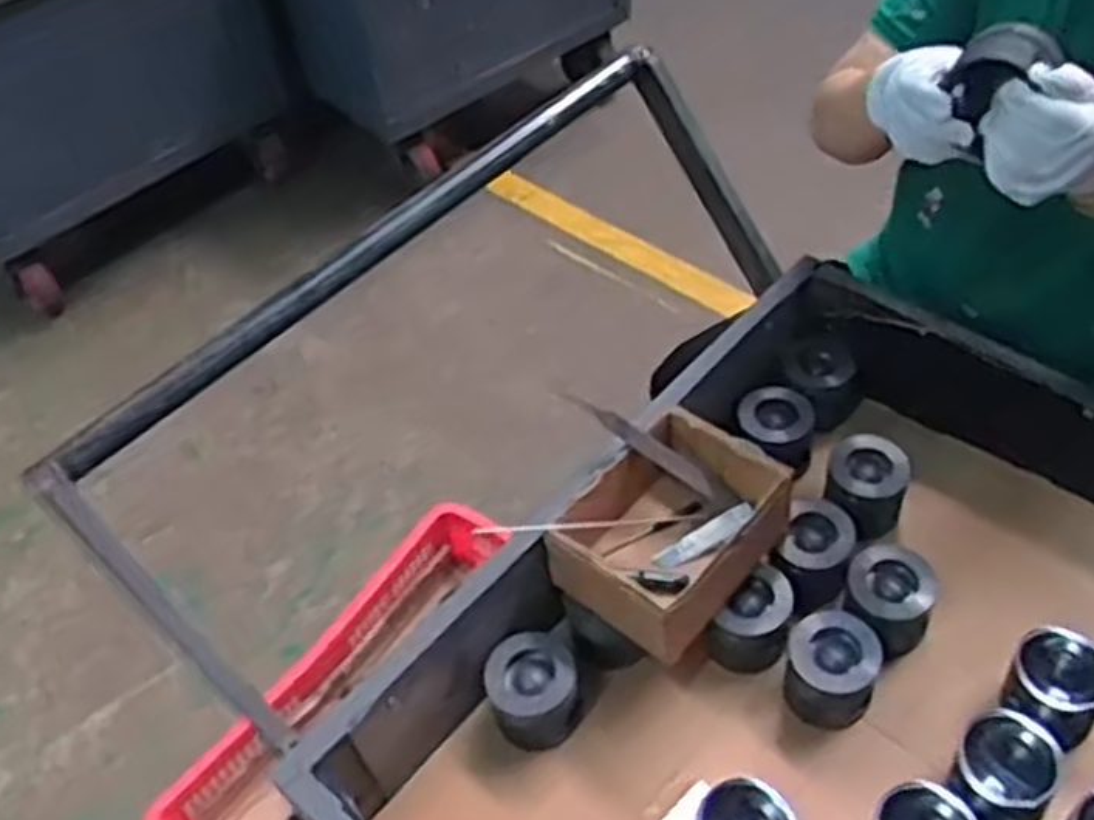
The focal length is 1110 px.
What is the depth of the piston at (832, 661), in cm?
103.4
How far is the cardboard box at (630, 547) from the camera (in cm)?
107.3
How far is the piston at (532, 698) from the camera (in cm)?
102.8
